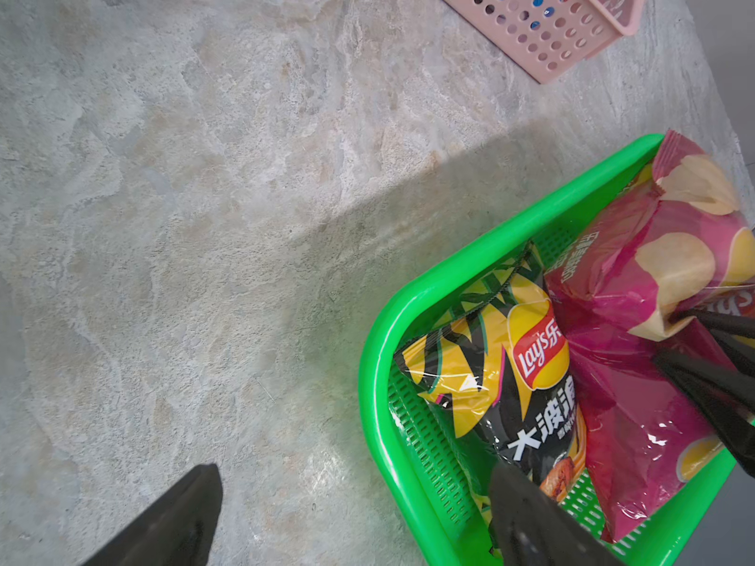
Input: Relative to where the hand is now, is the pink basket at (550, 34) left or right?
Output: right
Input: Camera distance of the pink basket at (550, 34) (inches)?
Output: 12.3
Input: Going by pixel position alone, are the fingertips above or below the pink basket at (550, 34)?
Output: below
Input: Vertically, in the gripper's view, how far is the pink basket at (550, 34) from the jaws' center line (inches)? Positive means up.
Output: 6.4
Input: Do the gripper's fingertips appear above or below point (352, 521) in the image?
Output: above
